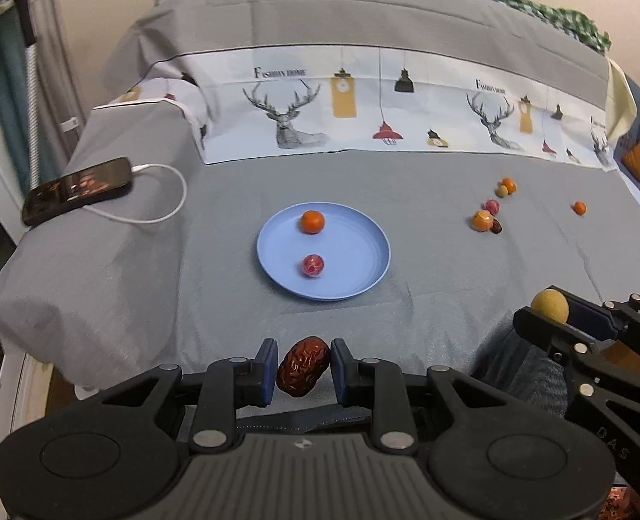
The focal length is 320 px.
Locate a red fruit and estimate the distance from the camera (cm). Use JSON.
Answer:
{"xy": [313, 265], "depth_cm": 44.5}

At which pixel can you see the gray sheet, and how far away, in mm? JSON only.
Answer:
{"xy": [212, 317], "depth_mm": 408}

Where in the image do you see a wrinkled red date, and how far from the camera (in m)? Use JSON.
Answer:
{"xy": [303, 371], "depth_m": 0.126}

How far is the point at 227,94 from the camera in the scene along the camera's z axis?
65.8 cm

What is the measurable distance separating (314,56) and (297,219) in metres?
0.457

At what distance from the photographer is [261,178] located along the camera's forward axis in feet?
2.040

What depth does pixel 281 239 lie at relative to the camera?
49.8cm

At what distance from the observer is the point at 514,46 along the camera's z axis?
2.193ft

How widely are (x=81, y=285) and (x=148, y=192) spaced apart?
0.540 feet

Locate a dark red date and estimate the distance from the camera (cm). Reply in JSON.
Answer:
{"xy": [497, 226], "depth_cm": 54.7}

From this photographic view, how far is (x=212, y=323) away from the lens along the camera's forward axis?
403mm

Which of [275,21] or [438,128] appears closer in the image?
[275,21]

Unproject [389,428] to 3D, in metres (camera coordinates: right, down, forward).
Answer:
(0.016, 0.038, 0.064)

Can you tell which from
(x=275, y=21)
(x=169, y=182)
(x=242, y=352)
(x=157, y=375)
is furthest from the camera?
(x=275, y=21)

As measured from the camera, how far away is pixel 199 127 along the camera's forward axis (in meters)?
0.612

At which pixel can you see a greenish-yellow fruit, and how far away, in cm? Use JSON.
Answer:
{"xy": [502, 190], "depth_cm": 63.2}

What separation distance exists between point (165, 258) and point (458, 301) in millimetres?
423

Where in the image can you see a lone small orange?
(579, 206)

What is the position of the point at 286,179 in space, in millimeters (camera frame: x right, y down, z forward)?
(-66, -161, 620)

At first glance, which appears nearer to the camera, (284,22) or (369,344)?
(369,344)

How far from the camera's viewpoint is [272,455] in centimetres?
5.4

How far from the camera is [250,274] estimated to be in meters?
0.458

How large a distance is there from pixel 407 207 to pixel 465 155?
0.315 metres
